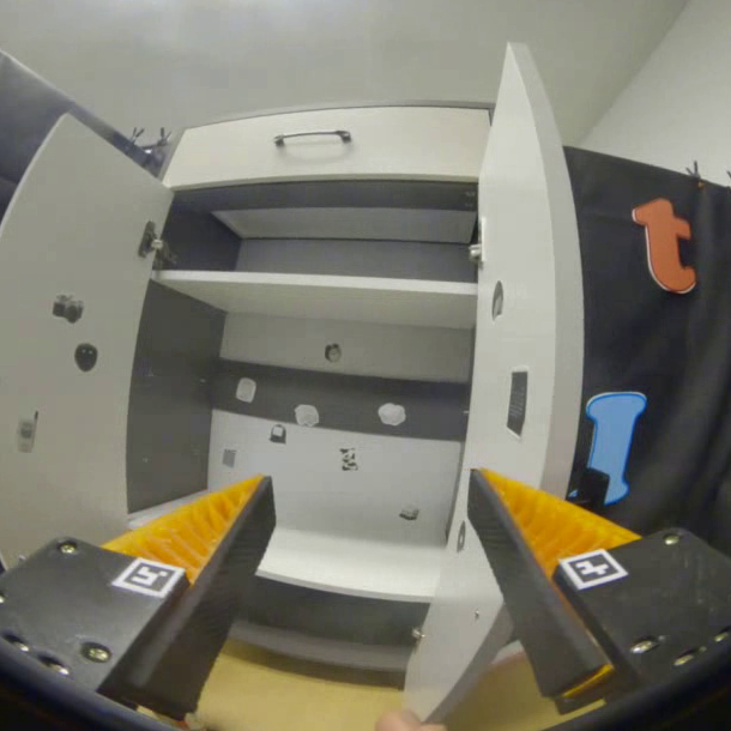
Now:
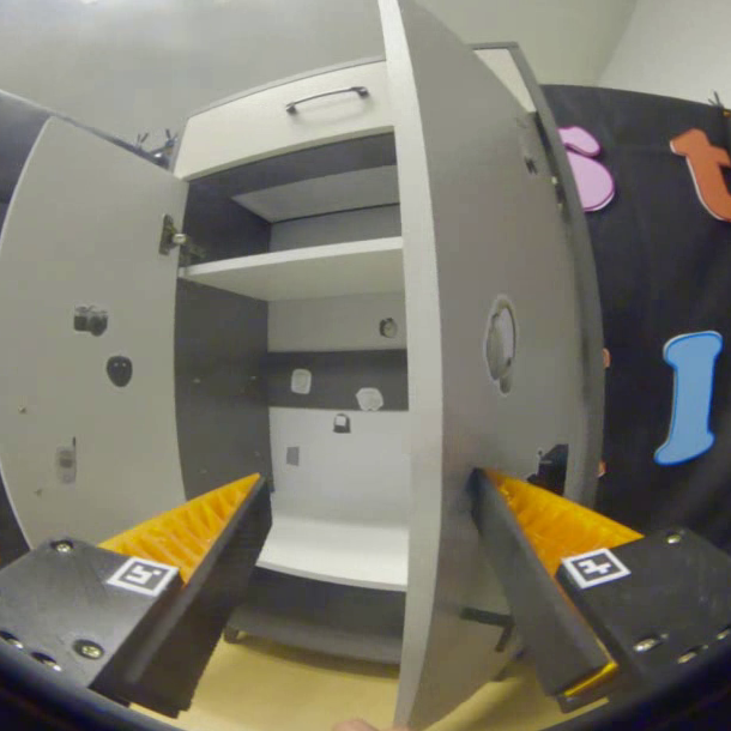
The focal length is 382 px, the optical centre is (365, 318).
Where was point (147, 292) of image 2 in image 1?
[122, 290]
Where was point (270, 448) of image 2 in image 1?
[208, 448]
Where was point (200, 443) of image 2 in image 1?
[146, 434]
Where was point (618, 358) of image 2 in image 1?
hidden
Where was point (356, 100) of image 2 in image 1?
[338, 143]
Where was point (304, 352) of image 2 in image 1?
[253, 364]
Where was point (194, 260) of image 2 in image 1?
[167, 265]
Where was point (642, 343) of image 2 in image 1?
hidden
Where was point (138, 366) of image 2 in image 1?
[102, 355]
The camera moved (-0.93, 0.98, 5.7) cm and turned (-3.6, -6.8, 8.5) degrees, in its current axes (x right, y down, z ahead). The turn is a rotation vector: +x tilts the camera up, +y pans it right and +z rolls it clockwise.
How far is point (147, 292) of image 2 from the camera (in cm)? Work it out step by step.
In image 1: (122, 290)
Lens distortion: too large to triangulate
Depth ≈ 43.3 cm
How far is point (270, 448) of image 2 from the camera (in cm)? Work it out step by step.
In image 1: (208, 448)
Lens distortion: too large to triangulate
Depth ≈ 74.0 cm
